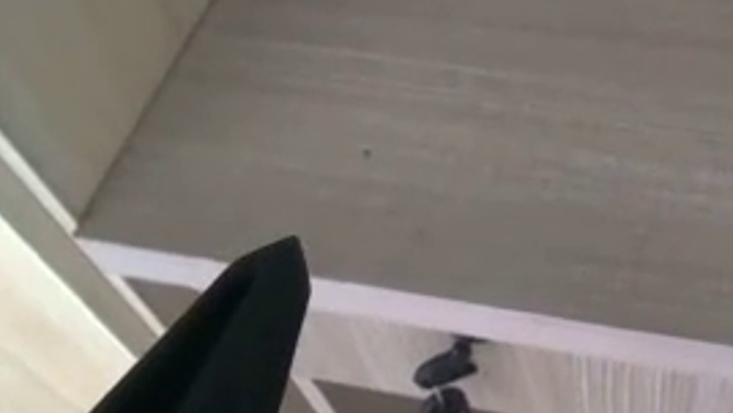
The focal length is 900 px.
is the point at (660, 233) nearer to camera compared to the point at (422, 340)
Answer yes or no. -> Yes.
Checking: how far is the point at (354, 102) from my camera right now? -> About 17.9 inches.
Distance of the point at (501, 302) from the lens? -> About 14.5 inches.
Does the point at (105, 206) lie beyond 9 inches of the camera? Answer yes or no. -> Yes.
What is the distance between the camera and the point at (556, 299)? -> About 14.3 inches.
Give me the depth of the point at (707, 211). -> About 14.6 inches.
